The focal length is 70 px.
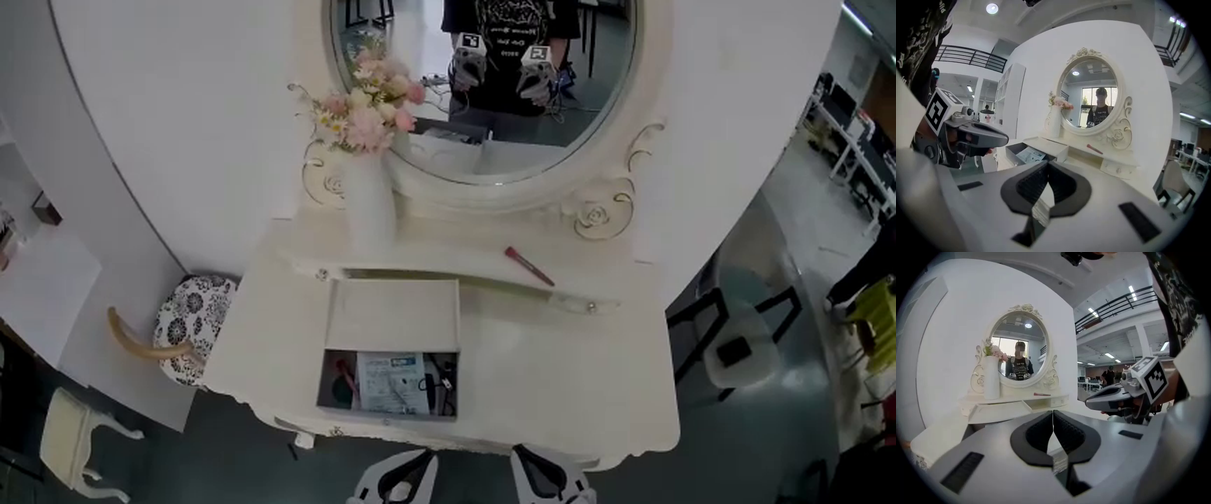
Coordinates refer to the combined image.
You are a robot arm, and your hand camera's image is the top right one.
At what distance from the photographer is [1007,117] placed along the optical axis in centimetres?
106.6

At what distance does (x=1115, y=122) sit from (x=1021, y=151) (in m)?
0.53

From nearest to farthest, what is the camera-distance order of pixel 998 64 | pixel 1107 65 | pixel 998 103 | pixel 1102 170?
1. pixel 1102 170
2. pixel 1107 65
3. pixel 998 103
4. pixel 998 64

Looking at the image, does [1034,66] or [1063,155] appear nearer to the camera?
[1063,155]

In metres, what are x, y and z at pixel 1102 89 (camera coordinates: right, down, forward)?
(0.352, -0.250, 0.413)

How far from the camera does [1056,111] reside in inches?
20.90

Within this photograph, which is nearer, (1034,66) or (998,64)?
(1034,66)

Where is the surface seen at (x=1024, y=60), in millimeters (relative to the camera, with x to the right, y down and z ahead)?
(-562, -1377, 1215)

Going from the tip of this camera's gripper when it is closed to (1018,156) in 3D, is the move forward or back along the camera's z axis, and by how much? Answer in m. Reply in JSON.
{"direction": "forward", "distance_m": 0.201}

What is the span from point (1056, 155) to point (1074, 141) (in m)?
0.23

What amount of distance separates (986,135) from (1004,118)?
43.00 inches

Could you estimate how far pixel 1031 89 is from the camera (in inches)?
36.94

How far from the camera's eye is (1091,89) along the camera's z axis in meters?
0.47

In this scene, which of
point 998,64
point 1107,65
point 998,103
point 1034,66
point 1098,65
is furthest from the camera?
point 998,64

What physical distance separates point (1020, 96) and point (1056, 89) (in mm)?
781

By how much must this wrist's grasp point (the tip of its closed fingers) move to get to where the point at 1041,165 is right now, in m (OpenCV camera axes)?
(-0.006, 0.001, -0.014)

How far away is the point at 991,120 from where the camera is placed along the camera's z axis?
1.66 m

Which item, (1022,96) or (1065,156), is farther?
(1022,96)

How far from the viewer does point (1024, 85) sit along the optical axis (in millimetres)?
1090

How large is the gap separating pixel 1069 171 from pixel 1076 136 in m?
0.46

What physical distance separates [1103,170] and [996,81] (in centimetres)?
388.0

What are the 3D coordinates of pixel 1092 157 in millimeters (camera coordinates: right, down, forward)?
(261, 198, 409)

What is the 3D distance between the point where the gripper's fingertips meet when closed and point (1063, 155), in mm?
277

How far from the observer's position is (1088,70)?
1.523ft

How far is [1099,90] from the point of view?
431mm

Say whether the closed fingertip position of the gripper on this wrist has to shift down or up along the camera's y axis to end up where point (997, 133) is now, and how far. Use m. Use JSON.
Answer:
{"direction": "up", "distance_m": 0.034}

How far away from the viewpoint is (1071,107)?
0.58 m
